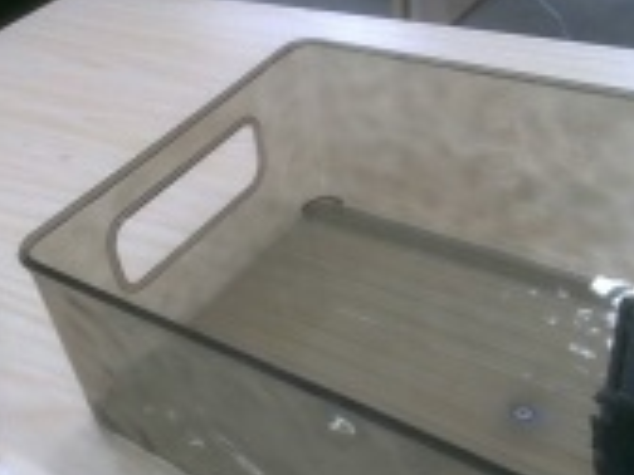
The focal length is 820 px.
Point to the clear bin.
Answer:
[473,378]

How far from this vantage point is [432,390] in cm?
28.3

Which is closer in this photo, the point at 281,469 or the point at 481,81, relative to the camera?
the point at 281,469

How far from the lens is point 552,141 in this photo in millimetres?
298

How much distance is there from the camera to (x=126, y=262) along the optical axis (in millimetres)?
356

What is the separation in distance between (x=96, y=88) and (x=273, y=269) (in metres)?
0.222

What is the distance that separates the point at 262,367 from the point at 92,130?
0.301 m

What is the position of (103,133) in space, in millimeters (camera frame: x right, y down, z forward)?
(-119, -58, 450)

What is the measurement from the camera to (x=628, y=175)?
29.2 cm

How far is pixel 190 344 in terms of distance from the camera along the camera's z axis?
0.662ft

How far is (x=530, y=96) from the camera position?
29.2 centimetres

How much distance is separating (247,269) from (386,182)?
6.9 cm

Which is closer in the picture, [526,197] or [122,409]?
[122,409]

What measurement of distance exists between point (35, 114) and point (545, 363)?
13.09 inches

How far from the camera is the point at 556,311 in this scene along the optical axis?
12.09 inches

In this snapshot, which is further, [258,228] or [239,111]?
[258,228]

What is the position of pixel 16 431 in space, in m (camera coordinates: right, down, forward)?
(-0.108, 0.070, 0.283)

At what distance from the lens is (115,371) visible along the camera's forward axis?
244 millimetres
